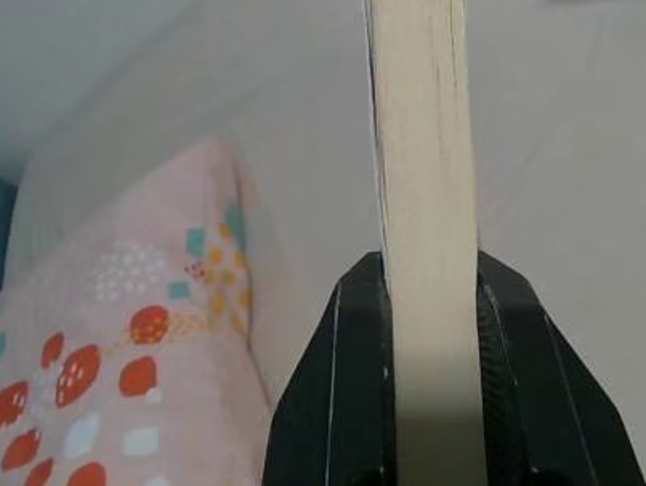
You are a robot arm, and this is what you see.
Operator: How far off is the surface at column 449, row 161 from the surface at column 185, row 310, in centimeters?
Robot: 42.0 centimeters.
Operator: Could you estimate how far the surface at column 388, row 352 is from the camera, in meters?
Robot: 0.078 meters.
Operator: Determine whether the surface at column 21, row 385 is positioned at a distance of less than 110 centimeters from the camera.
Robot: Yes.
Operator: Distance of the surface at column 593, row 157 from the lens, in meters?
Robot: 0.416 meters.
